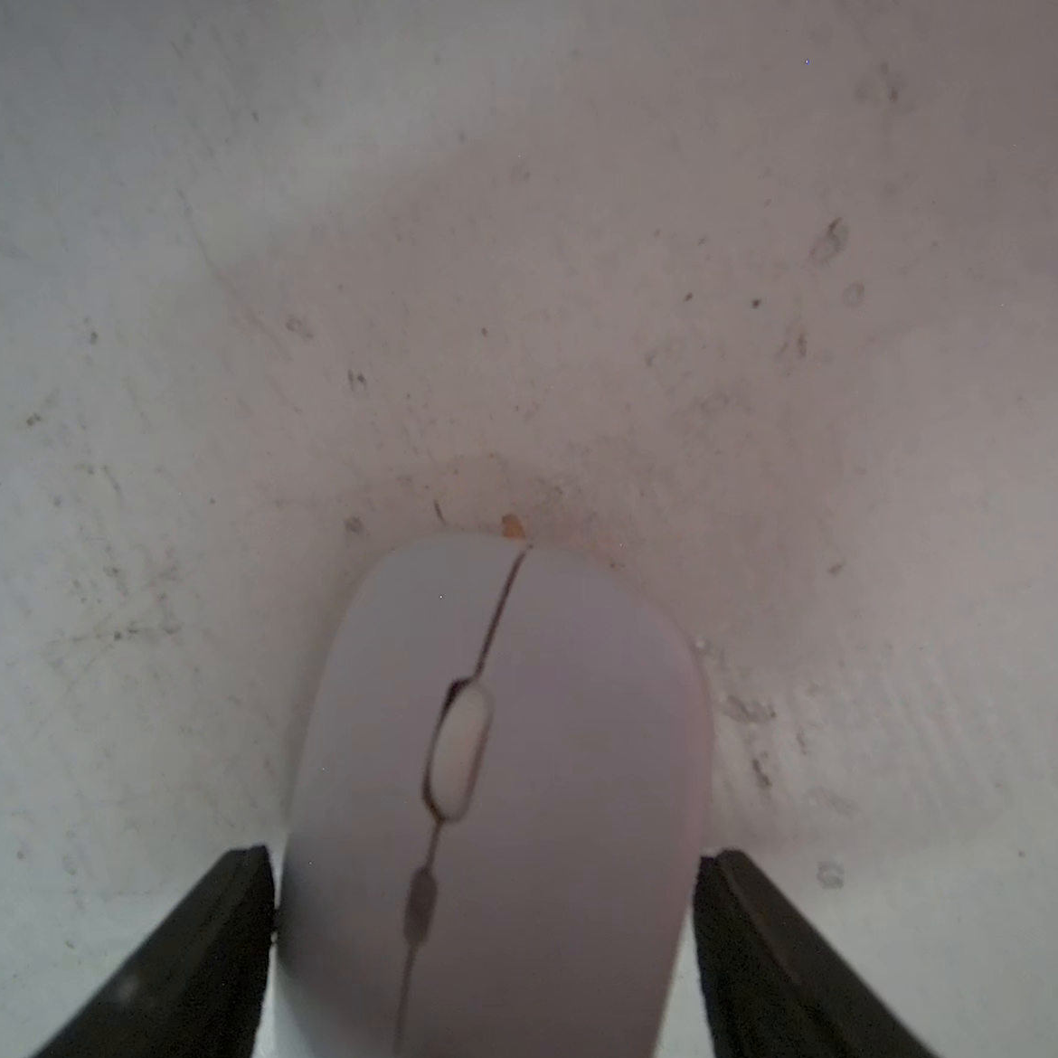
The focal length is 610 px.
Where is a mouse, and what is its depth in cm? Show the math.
Location: (408, 974)
Endpoints: (292, 796), (698, 852)
Span in pixels = sqrt((698 - 292)^2 + (852 - 796)^2) = 410 px
Actual span ≈ 5.6 cm
Distance = focal length * actual span / span in pixels = 610 * 5.6 / 410 = 8.3 cm
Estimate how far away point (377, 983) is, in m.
0.08
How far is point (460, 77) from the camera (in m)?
0.09
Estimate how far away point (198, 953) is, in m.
0.07
